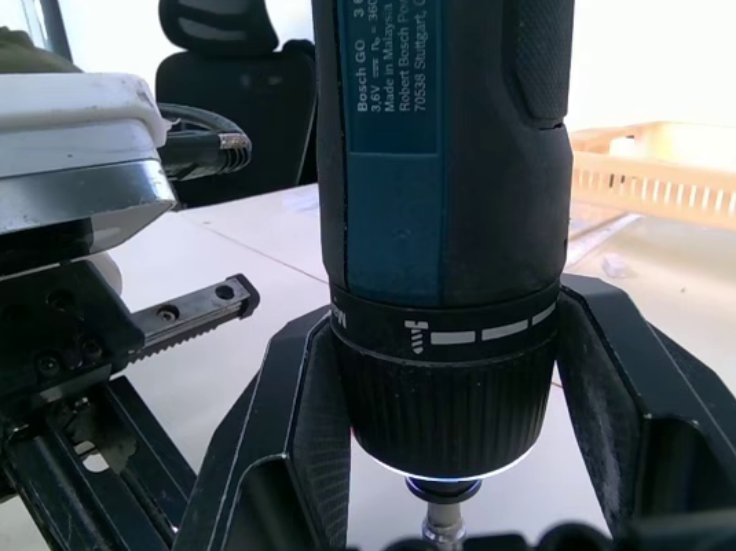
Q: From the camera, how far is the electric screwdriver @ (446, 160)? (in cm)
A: Approximately 6.5 cm
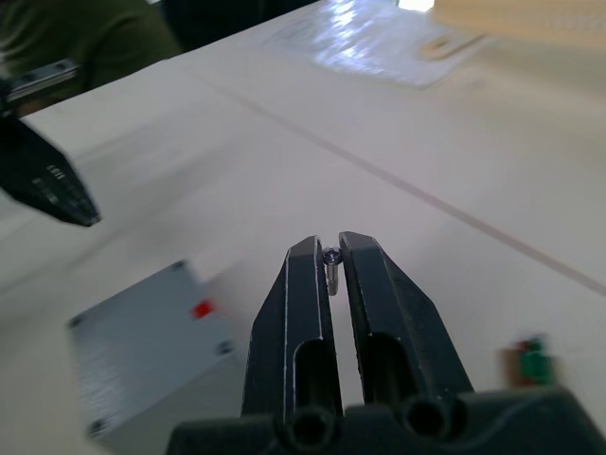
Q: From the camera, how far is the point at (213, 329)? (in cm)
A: Approximately 17.1 cm
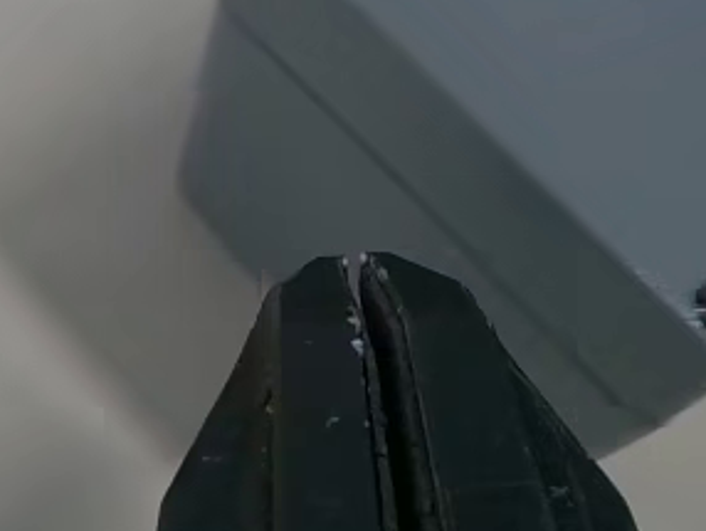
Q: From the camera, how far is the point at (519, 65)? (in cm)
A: Approximately 10.7 cm
